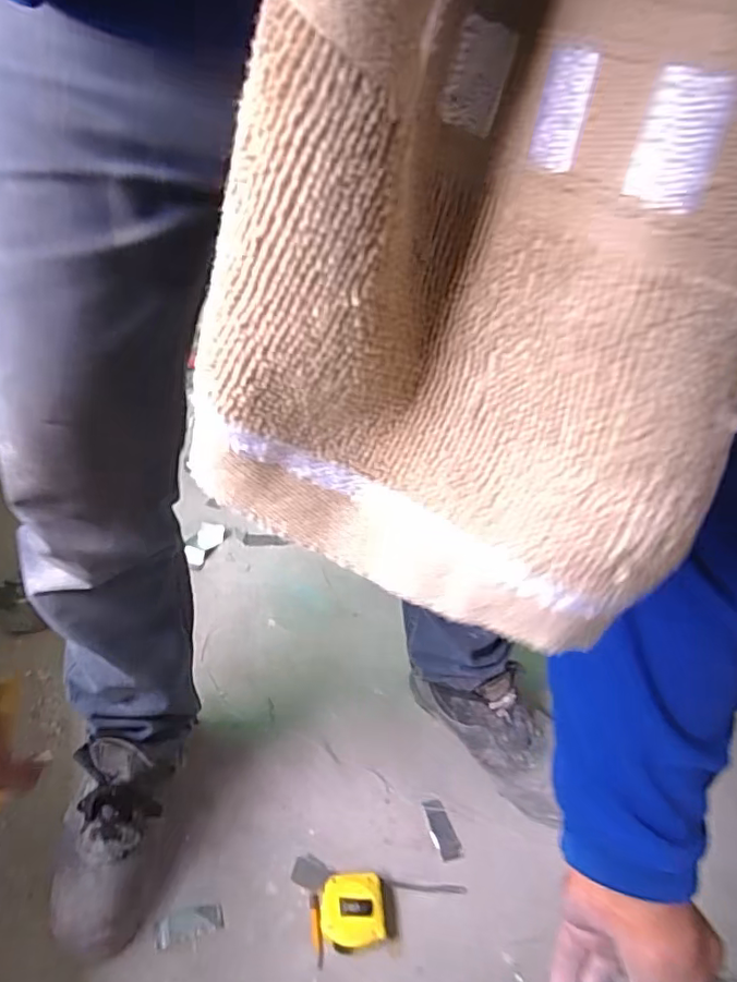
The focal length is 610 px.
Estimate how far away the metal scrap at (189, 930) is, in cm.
64.6
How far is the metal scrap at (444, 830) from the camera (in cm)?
74.0
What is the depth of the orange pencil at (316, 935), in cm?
64.7
